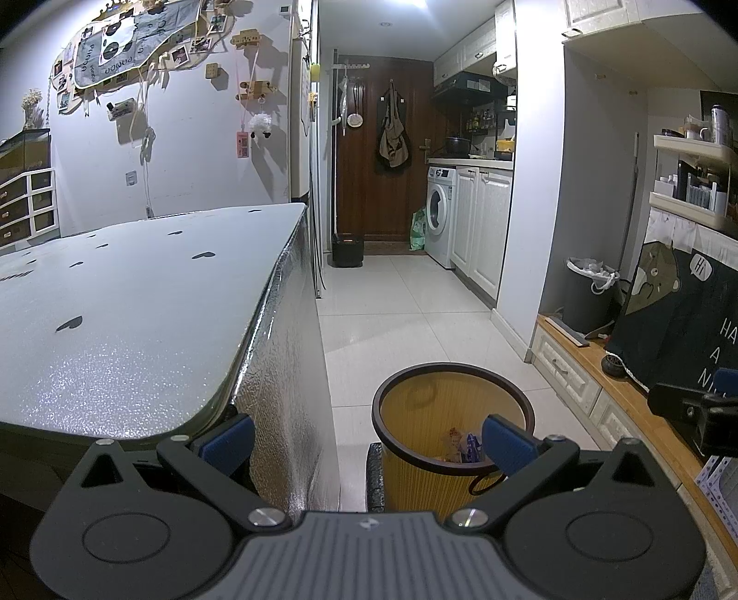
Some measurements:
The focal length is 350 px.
Let me check the distance from the table at pixel (137,315) to pixel (201,346). I need it in millimeters.
Answer:
86 mm
How long would a straight line from pixel (610,364) to the yellow ribbed waste bin at pixel (428,407) be? I need it in millimeters.
Answer:
833 mm
From where the camera is, is pixel (610,364) the more distant one compared to the table at pixel (137,315)?
Answer:
yes
